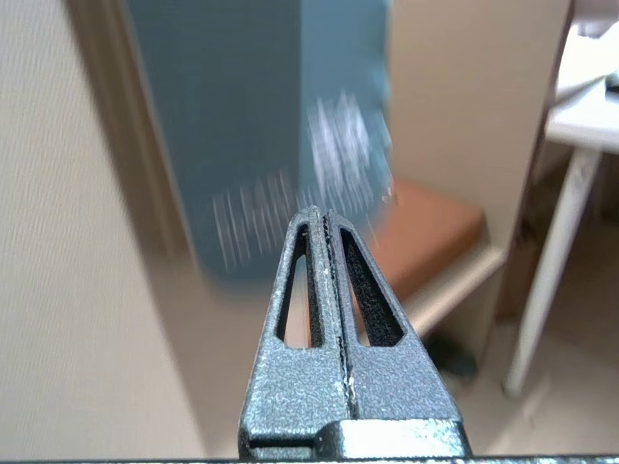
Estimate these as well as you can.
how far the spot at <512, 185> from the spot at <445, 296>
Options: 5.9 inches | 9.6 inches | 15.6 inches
9.6 inches
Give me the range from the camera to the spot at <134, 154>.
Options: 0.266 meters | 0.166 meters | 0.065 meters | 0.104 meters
0.166 meters
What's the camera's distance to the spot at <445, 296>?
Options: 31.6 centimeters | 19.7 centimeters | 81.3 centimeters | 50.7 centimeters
81.3 centimeters
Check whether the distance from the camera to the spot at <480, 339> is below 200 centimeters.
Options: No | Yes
Yes
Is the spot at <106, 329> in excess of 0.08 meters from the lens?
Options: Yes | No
Yes
